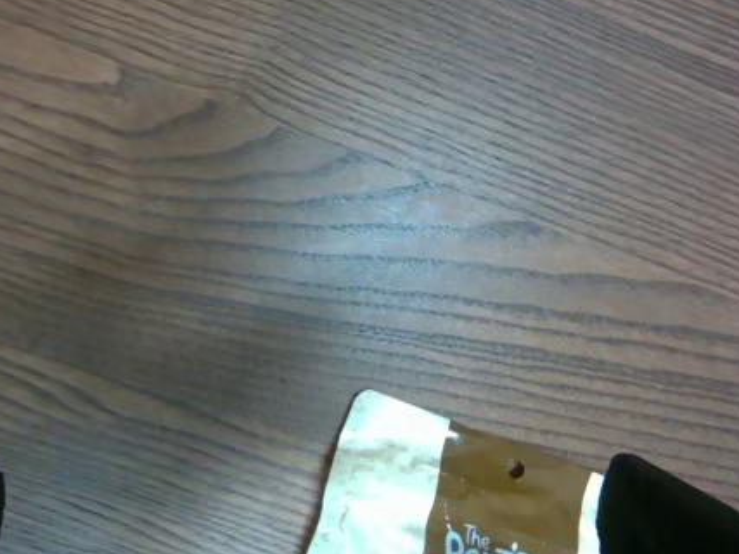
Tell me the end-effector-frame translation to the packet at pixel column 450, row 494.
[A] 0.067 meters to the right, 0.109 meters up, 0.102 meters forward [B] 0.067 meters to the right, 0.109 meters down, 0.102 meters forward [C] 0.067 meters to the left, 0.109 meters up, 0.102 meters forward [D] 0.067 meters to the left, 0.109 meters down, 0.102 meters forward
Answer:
B
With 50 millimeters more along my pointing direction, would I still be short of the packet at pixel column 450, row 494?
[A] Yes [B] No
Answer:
A
